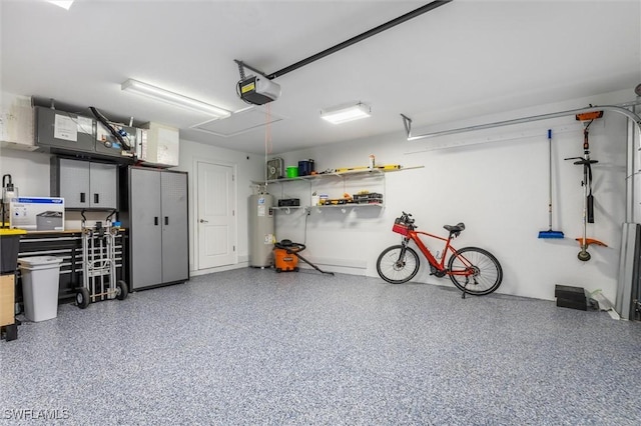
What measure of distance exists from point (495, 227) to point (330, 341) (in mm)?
3123

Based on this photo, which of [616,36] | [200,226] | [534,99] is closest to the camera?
[616,36]

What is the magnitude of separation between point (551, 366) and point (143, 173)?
5366mm

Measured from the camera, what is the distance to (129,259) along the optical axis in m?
4.38

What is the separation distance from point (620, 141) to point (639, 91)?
0.66 meters

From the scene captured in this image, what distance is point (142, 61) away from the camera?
2809 millimetres

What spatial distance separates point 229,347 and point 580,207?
173 inches

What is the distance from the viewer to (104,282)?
167 inches

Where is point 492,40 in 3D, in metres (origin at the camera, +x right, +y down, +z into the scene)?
(1.48, -1.49, 2.52)

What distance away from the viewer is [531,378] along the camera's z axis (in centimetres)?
198

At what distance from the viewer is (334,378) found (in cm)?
197

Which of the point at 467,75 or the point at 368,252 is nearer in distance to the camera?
the point at 467,75

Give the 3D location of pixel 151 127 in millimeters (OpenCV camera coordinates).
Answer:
(-2627, -1333, 4531)

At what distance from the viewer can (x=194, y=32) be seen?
237 cm

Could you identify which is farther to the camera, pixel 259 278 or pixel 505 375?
pixel 259 278

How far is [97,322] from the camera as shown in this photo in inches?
121

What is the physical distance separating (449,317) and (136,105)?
15.4 feet

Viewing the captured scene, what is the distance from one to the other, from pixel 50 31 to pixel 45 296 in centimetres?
264

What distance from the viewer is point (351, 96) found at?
3688 millimetres

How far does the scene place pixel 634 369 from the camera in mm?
2092

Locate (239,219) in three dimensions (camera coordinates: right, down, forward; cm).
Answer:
(-181, 15, 654)

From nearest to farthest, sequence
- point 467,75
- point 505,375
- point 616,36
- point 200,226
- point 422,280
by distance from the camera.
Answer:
point 505,375, point 616,36, point 467,75, point 422,280, point 200,226

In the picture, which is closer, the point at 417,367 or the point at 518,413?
the point at 518,413
